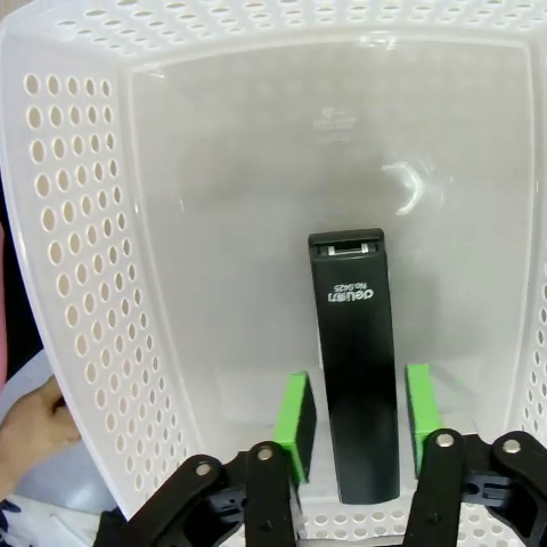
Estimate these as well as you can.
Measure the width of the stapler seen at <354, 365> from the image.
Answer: I'd estimate 28 millimetres.
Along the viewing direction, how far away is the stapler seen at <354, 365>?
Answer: Roughly 155 millimetres.
